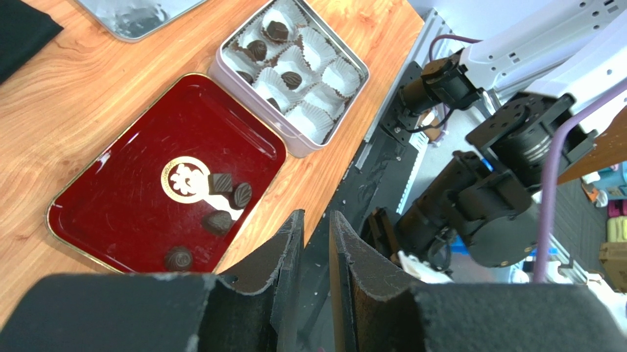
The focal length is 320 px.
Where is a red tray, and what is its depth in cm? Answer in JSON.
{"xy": [123, 216], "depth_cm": 33.3}
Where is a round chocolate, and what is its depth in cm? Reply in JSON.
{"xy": [242, 194], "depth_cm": 39.5}
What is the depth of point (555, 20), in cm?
39.0
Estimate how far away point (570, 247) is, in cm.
265.8
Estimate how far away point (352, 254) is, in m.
0.090
